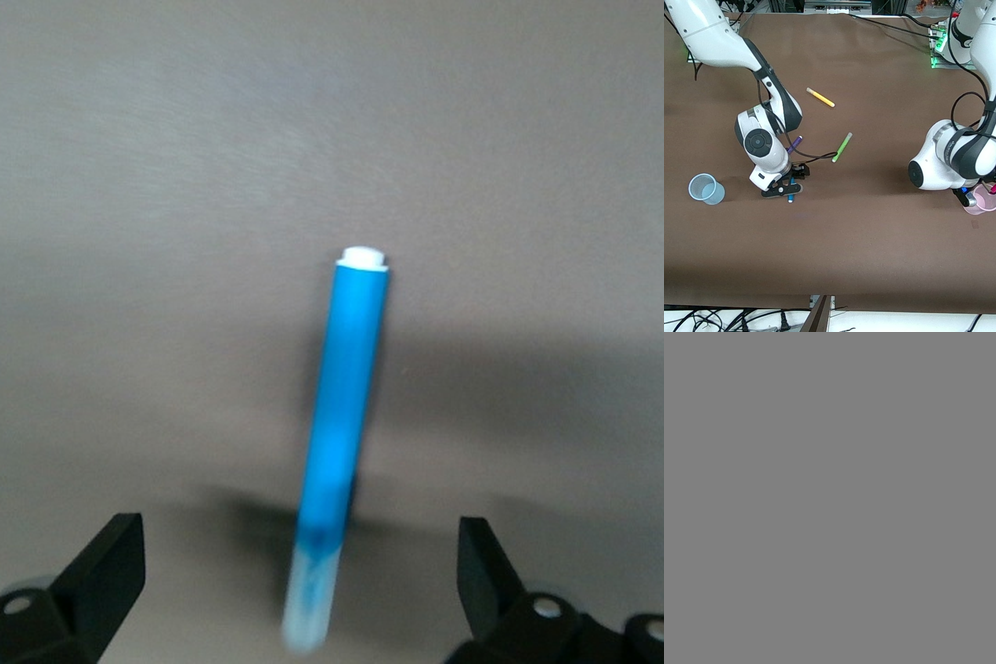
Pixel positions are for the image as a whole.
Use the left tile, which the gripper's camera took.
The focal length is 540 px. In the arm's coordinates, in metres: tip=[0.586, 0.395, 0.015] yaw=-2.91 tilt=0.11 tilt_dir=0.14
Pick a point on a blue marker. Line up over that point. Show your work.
Blue marker: at (342, 415)
Spot straight below the gripper: (310, 517)
Error right in the image ≈ 0.011 m
Error up in the image ≈ 0.034 m
Image right, in the arm's axes = (cos(yaw), sin(yaw)) = (cos(-2.91), sin(-2.91)) = (-0.973, -0.230)
Image up, in the arm's axes = (-sin(yaw), cos(yaw)) = (0.230, -0.973)
Move = error right × image right + error up × image up = 0.011 × (-0.973, -0.230) + 0.034 × (0.230, -0.973) = (-0.003, -0.036) m
Goal = tip + move = (0.586, 0.395) + (-0.003, -0.036) = (0.583, 0.359) m
Distance to move = √((-0.003)² + (-0.036)²) = 0.036 m
Lined up before the move (within 0.02 m)? 0.036 ≥ 0.02, so no
